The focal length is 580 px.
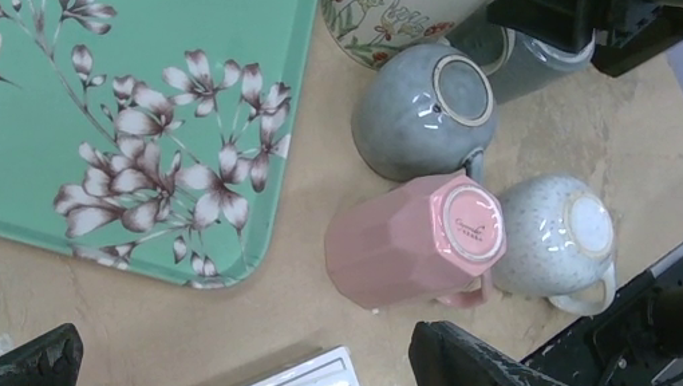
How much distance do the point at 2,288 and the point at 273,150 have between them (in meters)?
0.199

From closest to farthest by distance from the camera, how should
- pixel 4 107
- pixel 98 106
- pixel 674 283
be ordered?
pixel 4 107 < pixel 98 106 < pixel 674 283

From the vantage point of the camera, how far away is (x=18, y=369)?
10.6 cm

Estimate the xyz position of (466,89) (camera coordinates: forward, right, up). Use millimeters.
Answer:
(420, 87, 72)

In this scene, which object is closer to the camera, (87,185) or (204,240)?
(87,185)

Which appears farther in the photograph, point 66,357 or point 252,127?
point 252,127

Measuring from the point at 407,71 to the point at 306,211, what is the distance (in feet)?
0.398

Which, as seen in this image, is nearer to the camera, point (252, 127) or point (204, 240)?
point (204, 240)

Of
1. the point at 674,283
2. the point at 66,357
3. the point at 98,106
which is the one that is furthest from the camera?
the point at 674,283

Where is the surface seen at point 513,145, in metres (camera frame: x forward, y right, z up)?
(0.559, 0.159, 0.043)

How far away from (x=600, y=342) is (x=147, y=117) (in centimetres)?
43.7

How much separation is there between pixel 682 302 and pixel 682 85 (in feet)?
1.175

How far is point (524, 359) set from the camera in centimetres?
50.2

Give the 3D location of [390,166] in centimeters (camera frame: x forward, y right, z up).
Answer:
(44.5, 3.6, 1.9)

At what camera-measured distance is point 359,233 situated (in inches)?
15.30

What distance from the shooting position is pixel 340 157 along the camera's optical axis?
0.456 m

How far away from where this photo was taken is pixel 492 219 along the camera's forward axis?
36.5cm

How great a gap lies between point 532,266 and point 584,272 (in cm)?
3.7

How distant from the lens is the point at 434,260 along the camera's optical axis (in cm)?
34.4

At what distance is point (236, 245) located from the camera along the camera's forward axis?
1.265 feet

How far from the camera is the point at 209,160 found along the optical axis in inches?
15.48

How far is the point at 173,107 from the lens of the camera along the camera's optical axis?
15.36 inches

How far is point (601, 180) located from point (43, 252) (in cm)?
53.0
